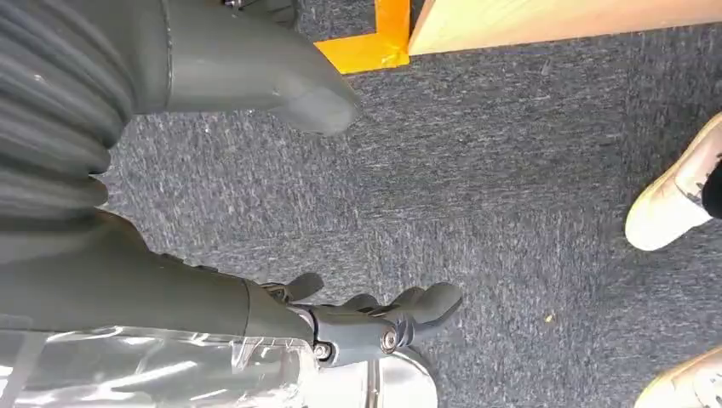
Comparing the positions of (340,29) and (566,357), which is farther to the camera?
(566,357)

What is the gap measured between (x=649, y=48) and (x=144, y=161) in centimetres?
97.9

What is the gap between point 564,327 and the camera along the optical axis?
2.731 feet

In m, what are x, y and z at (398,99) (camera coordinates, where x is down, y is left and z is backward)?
(-0.202, -0.068, -0.690)

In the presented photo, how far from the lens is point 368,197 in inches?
29.77

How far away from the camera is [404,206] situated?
75.9 cm

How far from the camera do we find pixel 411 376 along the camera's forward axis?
0.872 meters

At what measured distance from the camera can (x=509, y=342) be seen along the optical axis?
0.857 metres

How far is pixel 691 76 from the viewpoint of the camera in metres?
0.652

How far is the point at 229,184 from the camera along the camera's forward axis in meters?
0.761

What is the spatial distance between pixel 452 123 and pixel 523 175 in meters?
0.176

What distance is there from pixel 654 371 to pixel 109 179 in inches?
50.90

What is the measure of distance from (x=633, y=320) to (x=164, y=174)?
1.067 m

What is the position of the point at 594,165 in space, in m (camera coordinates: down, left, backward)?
(-0.080, -0.453, -0.710)

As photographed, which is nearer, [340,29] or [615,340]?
[340,29]

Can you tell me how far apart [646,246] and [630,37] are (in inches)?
15.57

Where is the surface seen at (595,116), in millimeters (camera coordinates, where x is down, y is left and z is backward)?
(-168, -436, -681)

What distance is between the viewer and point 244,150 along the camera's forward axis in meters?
0.737

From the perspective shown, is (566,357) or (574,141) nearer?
(574,141)

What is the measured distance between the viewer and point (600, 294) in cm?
80.0

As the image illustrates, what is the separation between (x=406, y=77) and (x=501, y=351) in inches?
25.97
